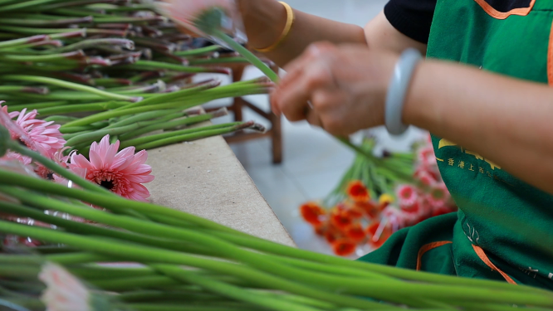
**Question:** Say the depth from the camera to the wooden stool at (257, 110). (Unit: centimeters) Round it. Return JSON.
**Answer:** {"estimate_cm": 189}

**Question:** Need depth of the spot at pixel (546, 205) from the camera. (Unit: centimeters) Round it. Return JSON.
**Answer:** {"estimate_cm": 72}

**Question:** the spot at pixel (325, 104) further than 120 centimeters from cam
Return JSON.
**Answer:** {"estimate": false}

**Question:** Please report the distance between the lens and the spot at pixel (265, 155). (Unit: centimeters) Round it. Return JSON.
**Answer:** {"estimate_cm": 207}

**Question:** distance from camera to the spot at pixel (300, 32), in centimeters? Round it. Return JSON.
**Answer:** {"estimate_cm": 87}

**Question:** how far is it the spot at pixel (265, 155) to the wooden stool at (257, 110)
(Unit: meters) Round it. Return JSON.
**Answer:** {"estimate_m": 0.21}

